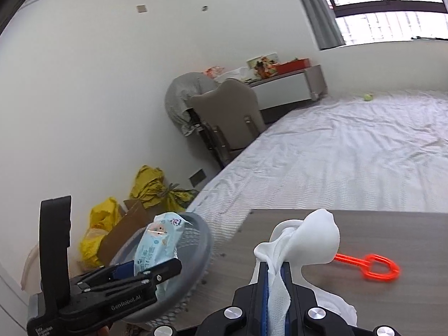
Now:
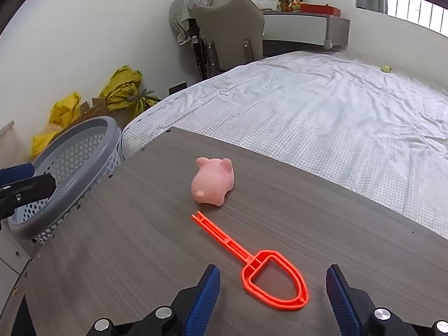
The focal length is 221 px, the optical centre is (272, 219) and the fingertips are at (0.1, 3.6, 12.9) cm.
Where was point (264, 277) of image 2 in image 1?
[372, 269]
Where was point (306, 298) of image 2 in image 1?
[397, 270]
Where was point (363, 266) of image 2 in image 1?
[416, 246]
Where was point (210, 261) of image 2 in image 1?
[339, 276]
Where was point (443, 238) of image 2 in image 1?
out of view
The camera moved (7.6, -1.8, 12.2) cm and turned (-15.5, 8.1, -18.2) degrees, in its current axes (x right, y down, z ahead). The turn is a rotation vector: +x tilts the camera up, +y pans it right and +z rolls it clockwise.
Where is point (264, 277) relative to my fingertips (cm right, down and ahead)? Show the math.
Match in image 1: (372, 269)
Lens distortion: too large to triangulate
Estimated depth: about 14.8 cm
Right of the camera = (x - centre x) * depth / focal length = (264 - 272) * 14.8 / 221 = -0.5 cm
Down from the camera = (y - centre y) * depth / focal length = (277 - 219) * 14.8 / 221 = 3.9 cm
From the fingertips = (right, down, depth) - fingertips = (-0.5, 3.9, 14.8) - (0.1, 3.6, 12.9) = (-0.6, 0.3, 1.9) cm
Between the fingers? no
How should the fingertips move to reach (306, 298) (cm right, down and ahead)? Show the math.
Match in image 1: (397, 270)
Lens distortion: too large to triangulate
Estimated depth: about 13.6 cm
Right of the camera: about 2.2 cm
Down from the camera: about 5.1 cm
From the fingertips = (right, down, depth) - fingertips = (2.2, 5.1, 13.6) - (0.1, 3.6, 12.9) = (2.1, 1.5, 0.7) cm
Between the fingers? maybe
